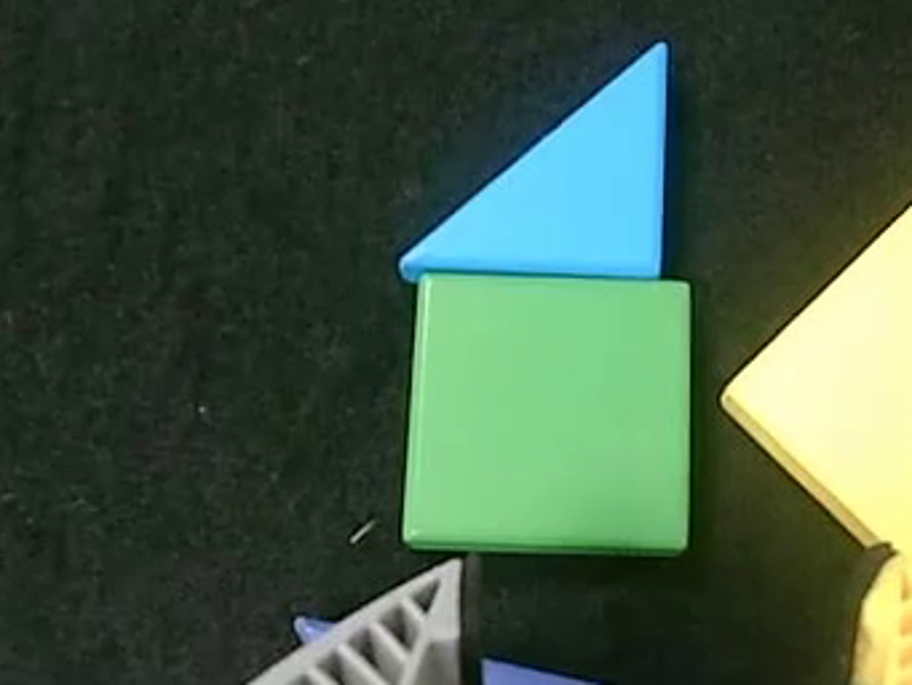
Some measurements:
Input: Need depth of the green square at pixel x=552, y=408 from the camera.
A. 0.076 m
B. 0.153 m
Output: B. 0.153 m
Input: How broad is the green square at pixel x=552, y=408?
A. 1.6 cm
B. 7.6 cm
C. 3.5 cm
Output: C. 3.5 cm
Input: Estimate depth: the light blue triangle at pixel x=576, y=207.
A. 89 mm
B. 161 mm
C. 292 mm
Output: B. 161 mm
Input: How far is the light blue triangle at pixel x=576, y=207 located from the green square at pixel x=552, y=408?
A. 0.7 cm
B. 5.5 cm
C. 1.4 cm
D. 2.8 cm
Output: D. 2.8 cm
